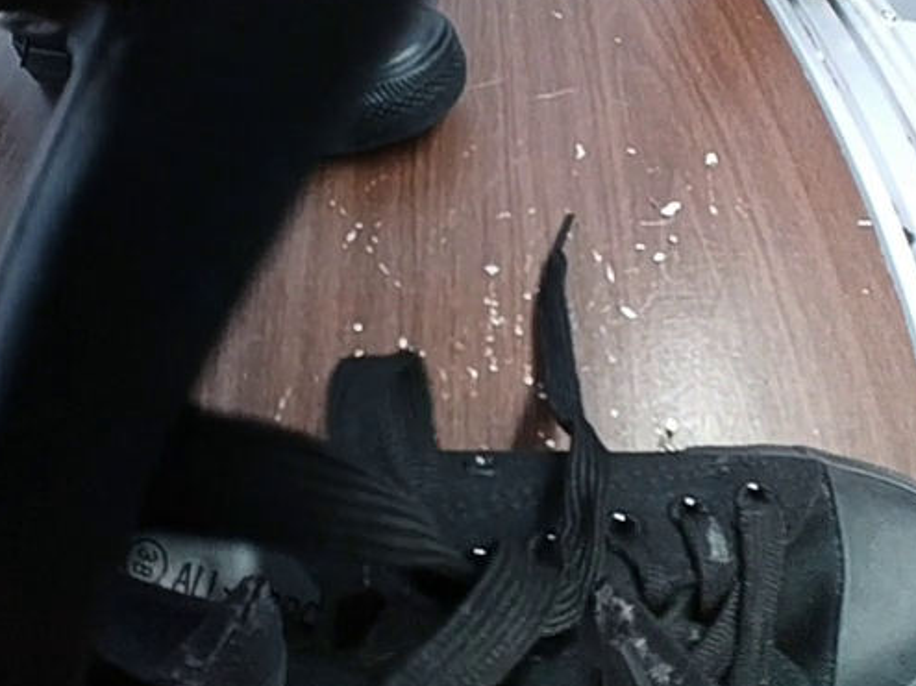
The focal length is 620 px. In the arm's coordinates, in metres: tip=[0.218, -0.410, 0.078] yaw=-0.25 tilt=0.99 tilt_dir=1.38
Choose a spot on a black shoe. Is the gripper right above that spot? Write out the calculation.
Black shoe: pixel (417, 85)
Going straight down, the gripper lands at: (435, 614)
Gap right in the image ≈ -0.008 m
Gap up in the image ≈ 0.164 m
Image right, in the arm's axes = (cos(yaw), sin(yaw)) = (cos(-0.25), sin(-0.25)) = (0.969, -0.247)
Image up, in the arm's axes = (-sin(yaw), cos(yaw)) = (0.247, 0.969)
Move = gap right × image right + gap up × image up = -0.008 × (0.969, -0.247) + 0.164 × (0.247, 0.969) = (0.033, 0.161) m
New position = tip + move = (0.218, -0.410) + (0.033, 0.161) = (0.251, -0.249) m
Length of the move = √(0.033² + 0.161²) = 0.164 m
Lined up (within 0.02 m)? 0.164 ≥ 0.02, so no
